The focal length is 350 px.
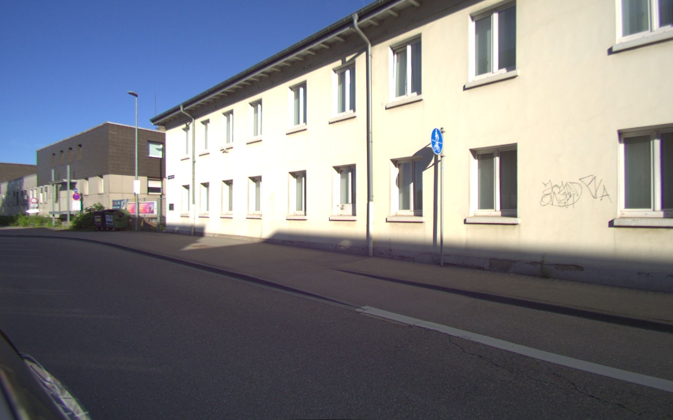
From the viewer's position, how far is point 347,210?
10935mm

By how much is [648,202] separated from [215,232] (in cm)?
1504

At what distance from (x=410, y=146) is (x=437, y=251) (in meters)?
2.69

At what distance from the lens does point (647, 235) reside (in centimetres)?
588

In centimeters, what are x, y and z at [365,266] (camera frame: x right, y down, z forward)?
(84, 139, 856)

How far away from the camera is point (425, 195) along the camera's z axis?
939 centimetres

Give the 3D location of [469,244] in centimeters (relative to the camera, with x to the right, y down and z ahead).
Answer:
(315, 80, 799)

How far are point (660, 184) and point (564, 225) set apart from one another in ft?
5.04

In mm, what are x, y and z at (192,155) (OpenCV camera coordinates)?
(-7092, -2626, 17880)

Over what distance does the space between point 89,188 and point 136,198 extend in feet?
27.6

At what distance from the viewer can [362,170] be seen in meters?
10.1

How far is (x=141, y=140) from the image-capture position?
89.2ft

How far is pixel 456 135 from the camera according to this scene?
816 cm

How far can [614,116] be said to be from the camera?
6.14m

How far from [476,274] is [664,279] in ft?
9.74

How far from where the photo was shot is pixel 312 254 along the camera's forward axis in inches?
427

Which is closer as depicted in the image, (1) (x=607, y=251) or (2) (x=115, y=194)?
(1) (x=607, y=251)

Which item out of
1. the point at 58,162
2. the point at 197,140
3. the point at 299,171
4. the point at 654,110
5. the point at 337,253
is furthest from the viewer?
the point at 58,162

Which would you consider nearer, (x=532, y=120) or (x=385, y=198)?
(x=532, y=120)

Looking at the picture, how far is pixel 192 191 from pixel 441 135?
13683 mm

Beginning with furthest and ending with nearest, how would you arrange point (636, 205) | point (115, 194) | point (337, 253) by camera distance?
point (115, 194), point (337, 253), point (636, 205)

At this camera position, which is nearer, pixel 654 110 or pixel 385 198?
pixel 654 110

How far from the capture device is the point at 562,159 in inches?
264
